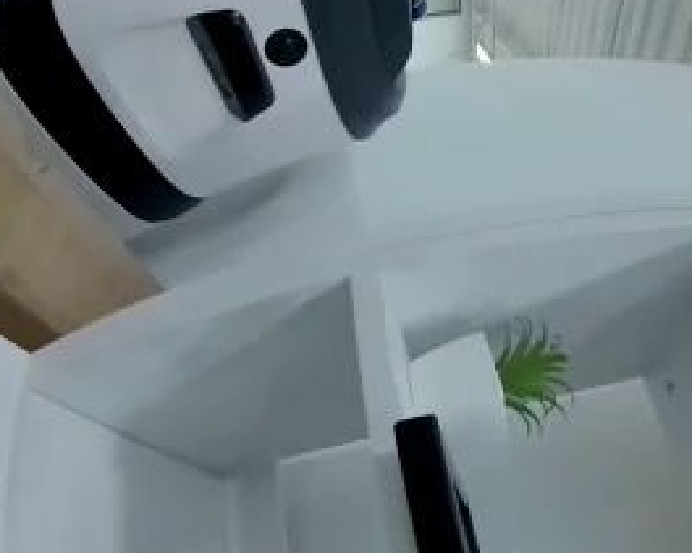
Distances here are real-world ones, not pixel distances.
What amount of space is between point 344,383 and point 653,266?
0.750 ft

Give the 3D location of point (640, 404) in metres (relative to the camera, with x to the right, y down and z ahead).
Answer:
(0.310, 0.122, 0.329)

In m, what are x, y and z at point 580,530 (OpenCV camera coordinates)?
(0.212, 0.237, 0.275)

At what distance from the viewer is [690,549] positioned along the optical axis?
0.215 m

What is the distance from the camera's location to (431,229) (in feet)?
0.711

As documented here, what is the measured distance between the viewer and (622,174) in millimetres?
714

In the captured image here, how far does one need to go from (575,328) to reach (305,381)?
0.198 metres

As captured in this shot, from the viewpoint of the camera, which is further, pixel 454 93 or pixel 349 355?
pixel 454 93

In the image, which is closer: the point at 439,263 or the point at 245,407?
the point at 439,263

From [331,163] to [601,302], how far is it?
31.61 inches

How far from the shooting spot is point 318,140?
736mm

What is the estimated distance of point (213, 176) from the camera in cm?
75.3

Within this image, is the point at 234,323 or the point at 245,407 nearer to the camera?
the point at 234,323

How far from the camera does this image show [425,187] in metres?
0.818

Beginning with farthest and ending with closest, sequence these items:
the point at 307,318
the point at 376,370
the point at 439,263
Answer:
the point at 307,318, the point at 439,263, the point at 376,370

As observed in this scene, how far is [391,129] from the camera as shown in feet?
3.317

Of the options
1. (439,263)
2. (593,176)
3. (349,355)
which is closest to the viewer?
(439,263)

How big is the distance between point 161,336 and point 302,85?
495mm

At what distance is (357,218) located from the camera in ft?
2.644

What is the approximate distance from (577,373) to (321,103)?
552 mm

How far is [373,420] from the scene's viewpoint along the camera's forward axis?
15.4cm

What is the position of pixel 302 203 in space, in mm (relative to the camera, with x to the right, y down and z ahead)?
(-89, -149, 890)

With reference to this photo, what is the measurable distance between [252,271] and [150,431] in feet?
0.595
